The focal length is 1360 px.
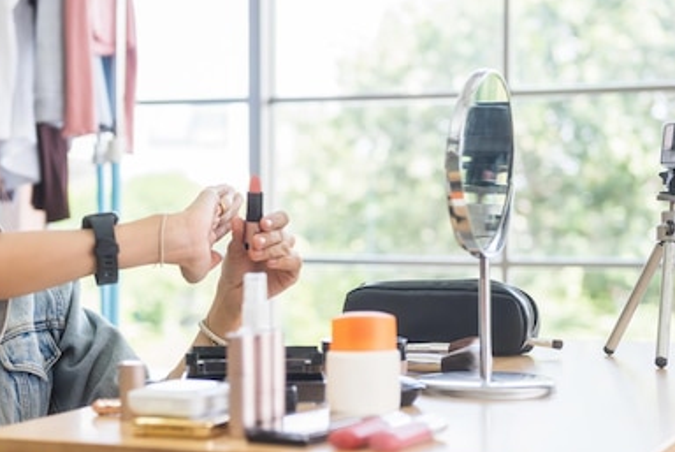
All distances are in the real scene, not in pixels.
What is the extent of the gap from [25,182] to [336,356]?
8.02 ft

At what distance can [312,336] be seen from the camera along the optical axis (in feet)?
23.9

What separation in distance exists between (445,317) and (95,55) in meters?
1.93

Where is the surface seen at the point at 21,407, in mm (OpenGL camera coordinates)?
(-332, -191, -1420)

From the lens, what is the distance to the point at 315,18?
5.24 meters

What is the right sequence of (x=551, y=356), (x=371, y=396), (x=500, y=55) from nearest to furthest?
1. (x=371, y=396)
2. (x=551, y=356)
3. (x=500, y=55)

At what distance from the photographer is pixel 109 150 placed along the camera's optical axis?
3.52m

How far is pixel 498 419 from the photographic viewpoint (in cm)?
113

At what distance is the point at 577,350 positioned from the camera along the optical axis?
1.79 m

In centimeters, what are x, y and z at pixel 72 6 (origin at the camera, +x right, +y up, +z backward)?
(-65, 54, -333)

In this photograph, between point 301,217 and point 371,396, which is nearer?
point 371,396

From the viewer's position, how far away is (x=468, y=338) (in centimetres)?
162

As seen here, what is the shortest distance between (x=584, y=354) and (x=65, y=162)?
196cm

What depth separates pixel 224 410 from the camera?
1.03 metres

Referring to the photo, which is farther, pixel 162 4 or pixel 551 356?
pixel 162 4

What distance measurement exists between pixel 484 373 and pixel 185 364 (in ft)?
0.95

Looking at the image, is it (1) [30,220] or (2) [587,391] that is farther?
(1) [30,220]

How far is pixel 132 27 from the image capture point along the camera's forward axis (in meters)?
3.66

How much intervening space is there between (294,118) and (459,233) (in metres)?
6.38

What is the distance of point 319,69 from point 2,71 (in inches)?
87.0

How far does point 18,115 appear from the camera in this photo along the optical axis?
3.28 m

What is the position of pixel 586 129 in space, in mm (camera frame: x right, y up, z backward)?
(1334, 519, -7422)

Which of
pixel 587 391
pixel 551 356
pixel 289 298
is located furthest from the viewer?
pixel 289 298
